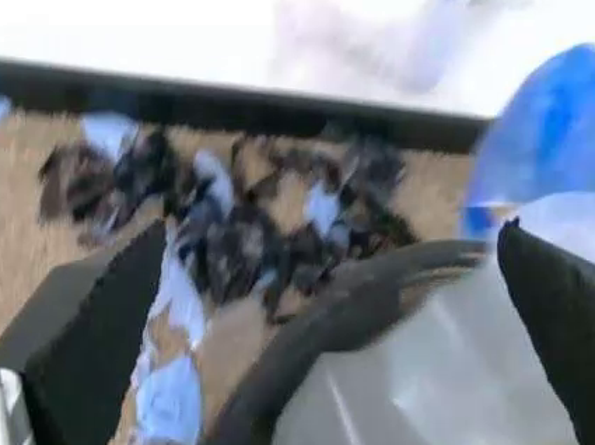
the surface at (46, 23) depth from viewpoint (cm)	38.3
the surface at (142, 111) depth value (cm)	45.8
farther from lens, the surface at (552, 269) or the surface at (245, 291)	surface at (245, 291)
depth of the surface at (28, 27) (cm)	38.4
